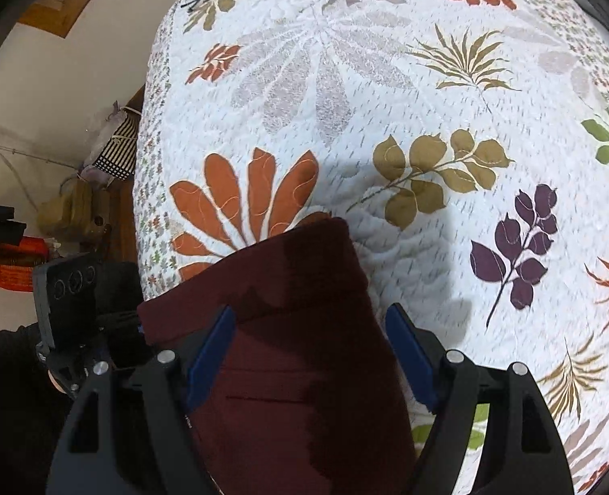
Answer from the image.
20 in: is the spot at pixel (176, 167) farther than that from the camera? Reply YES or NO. NO.
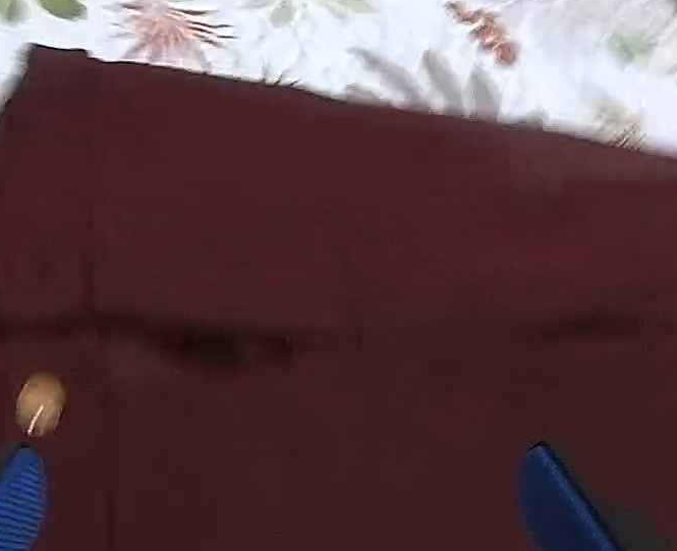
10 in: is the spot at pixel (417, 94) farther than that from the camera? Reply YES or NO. YES.
